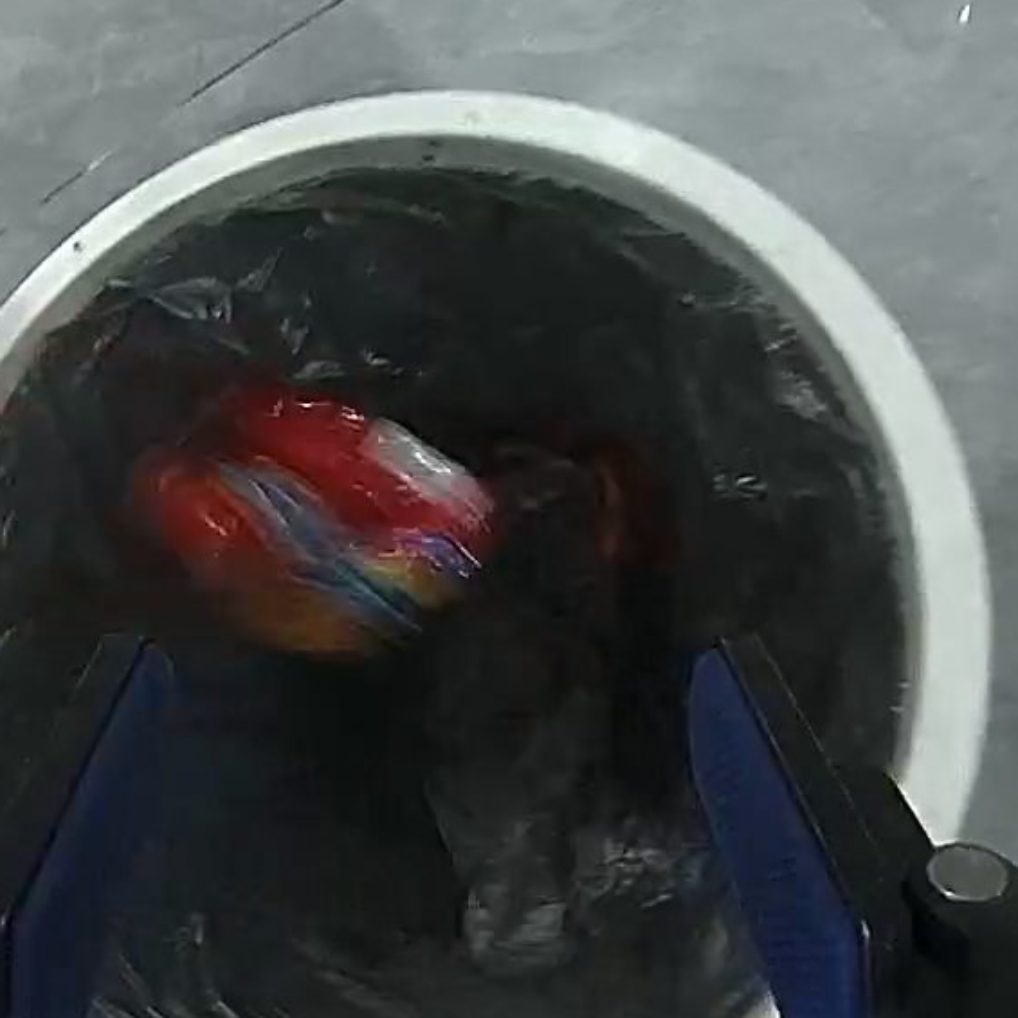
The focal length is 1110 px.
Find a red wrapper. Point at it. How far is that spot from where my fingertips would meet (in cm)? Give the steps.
Where the fingertips would meet: pixel (442, 683), depth ≈ 12.9 cm
Red wrapper: pixel (314, 519), depth ≈ 30.6 cm
Forward = object depth - fingertip depth = 30.6 - 12.9 = 17.7 cm
Right of the fingertips ≈ -3.4 cm
Down from the fingertips ≈ 0.3 cm
Total distance = sqrt(forward^2 + right^2 + down^2) = sqrt(17.7^2 + (-3.4)^2 + 0.3^2) = 18.0 cm
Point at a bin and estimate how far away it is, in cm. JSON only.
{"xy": [431, 110], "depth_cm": 26.5}
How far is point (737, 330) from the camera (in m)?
0.24
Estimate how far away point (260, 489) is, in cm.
30.9
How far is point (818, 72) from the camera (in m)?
0.55
